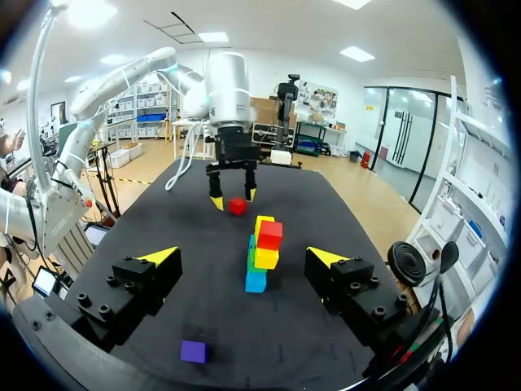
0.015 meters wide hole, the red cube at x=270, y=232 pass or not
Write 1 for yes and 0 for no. 0
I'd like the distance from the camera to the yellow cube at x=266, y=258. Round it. 0.23 meters
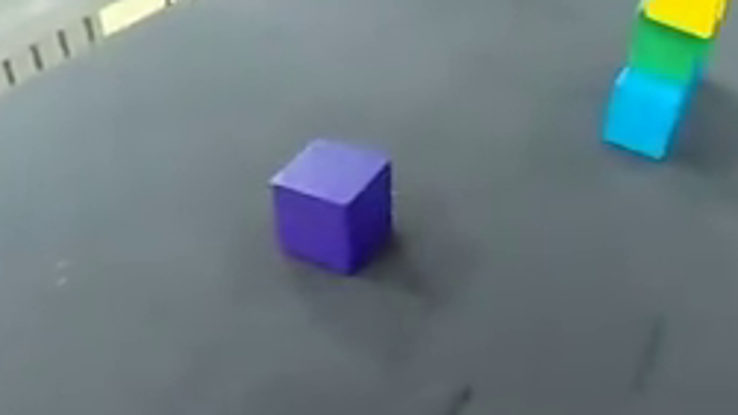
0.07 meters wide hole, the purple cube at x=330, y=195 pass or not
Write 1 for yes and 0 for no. 1
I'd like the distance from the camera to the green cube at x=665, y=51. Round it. 0.23 meters
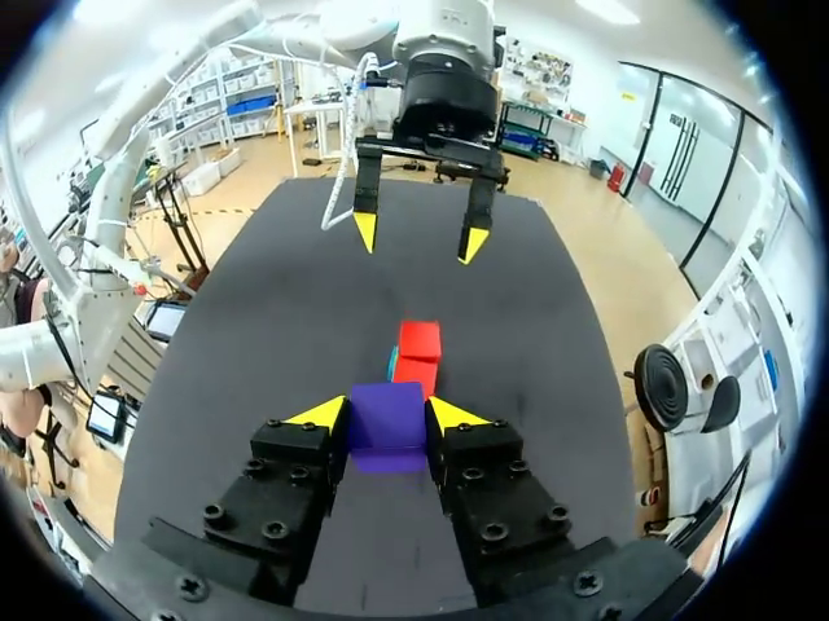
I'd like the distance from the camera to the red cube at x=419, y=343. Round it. 0.20 meters
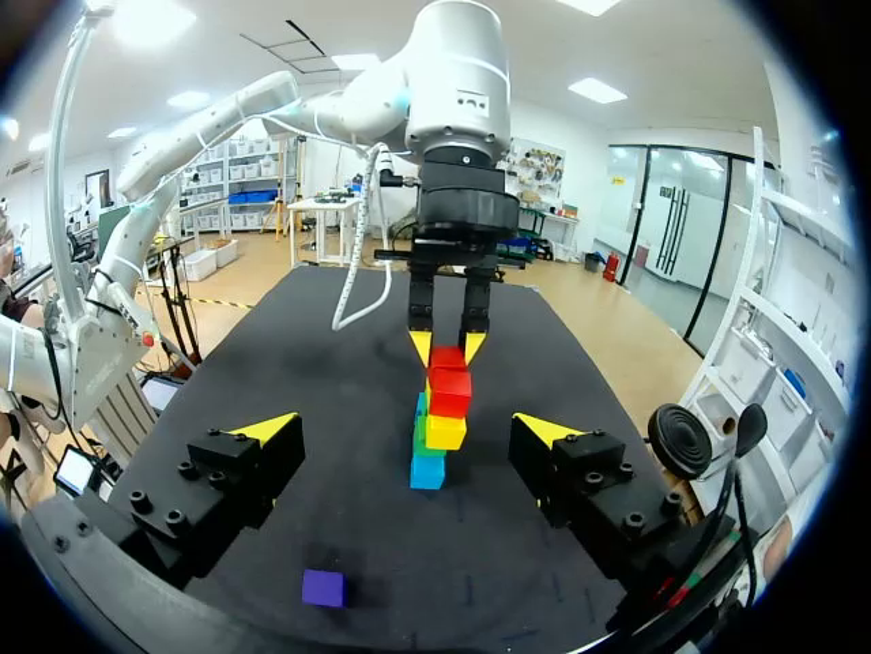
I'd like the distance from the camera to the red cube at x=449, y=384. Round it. 0.23 meters
